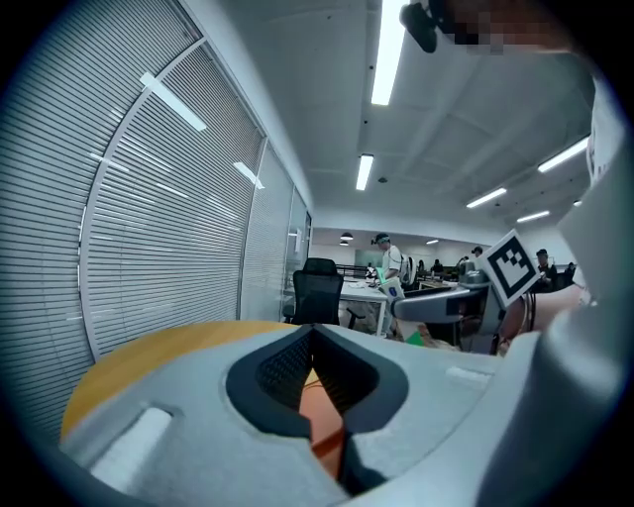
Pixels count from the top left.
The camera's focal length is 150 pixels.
Give me the depth of the spot at (192, 212).
(1) 0.6 feet (2) 1.2 feet (3) 2.3 feet (4) 0.3 feet
(3)
Looking at this photo, what's the depth of the spot at (176, 236)?
(1) 2.0 feet (2) 0.9 feet (3) 0.4 feet (4) 0.2 feet
(1)
Estimate the distance that separates the spot at (176, 236) and the spot at (192, 212).
(1) 1.1 feet (2) 0.6 feet
(2)
What's the depth of the spot at (294, 117) in this frame?
(1) 3.3 feet (2) 6.5 feet
(2)
